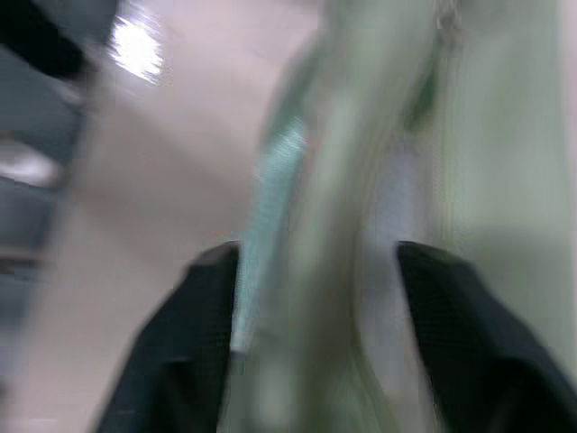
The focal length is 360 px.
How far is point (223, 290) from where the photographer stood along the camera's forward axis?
75 millimetres

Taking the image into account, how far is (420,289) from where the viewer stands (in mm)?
85

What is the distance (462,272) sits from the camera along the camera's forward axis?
78 mm

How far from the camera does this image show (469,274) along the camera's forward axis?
0.253 ft

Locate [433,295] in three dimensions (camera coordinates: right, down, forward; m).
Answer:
(0.033, 0.018, 0.079)

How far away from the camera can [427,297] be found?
0.081 metres

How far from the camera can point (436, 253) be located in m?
0.088

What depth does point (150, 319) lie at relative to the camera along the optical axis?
0.224 ft

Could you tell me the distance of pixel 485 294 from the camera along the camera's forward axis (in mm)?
71

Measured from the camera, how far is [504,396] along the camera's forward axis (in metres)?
0.064
